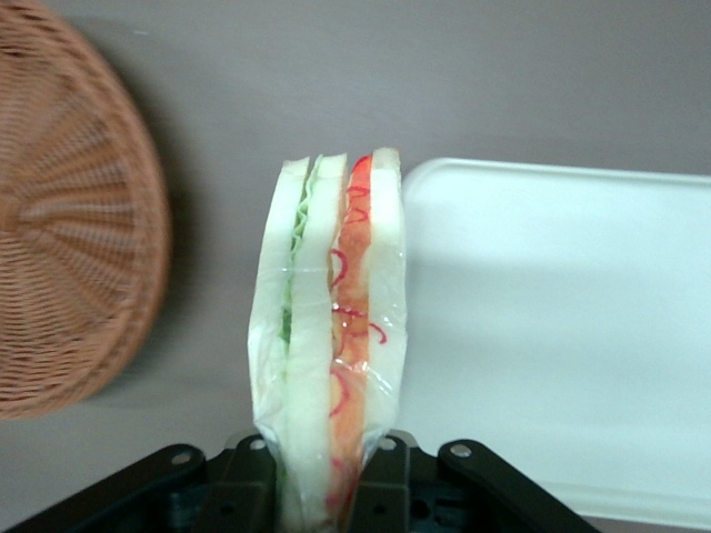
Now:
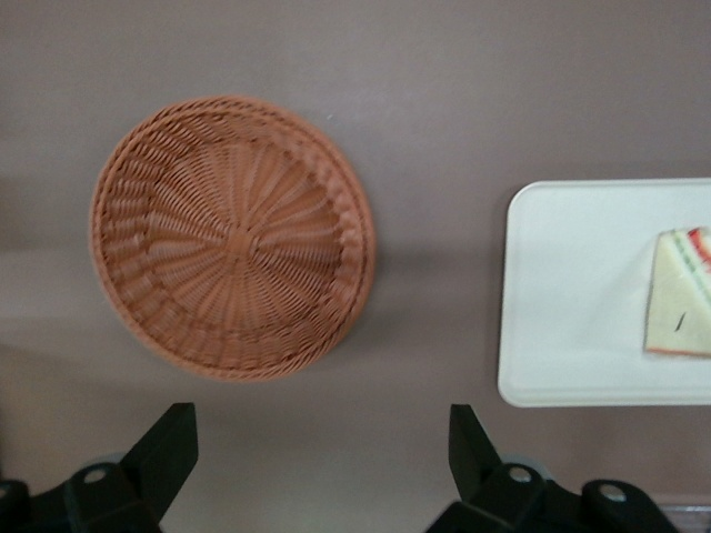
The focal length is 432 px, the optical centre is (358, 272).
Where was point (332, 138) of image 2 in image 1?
[142, 66]
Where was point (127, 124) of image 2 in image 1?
out of view
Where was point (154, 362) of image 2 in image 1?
out of view
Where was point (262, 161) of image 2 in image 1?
[29, 88]
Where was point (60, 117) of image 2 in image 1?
out of view
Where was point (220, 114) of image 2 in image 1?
out of view
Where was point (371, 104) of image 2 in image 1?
[200, 20]
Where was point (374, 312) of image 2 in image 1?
[196, 334]
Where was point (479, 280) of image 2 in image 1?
hidden
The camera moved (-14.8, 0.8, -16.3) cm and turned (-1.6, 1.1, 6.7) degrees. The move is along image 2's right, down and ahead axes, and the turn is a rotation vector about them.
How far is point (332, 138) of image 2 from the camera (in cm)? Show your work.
Same point in image 1: (142, 66)
Lens distortion: small
With the camera's turn undone = (142, 66) rotated by (1.6, -1.1, -6.7) degrees = (105, 77)
Shift in x = 105 - 332 = -227 px
Pixels from centre = 105 - 358 = -253 px
Depth = (focal length × move right - pixels from centre × move ahead) / shift = (432 × (-14.8) - (-253) × (-16.3)) / (-227) = (-6393.6 - 4123.9) / (-227) = -10517.5 / (-227) = 46.3 cm
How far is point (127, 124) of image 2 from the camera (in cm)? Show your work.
Same point in image 1: out of view, so can't triangulate
Depth ≈ 46.2 cm
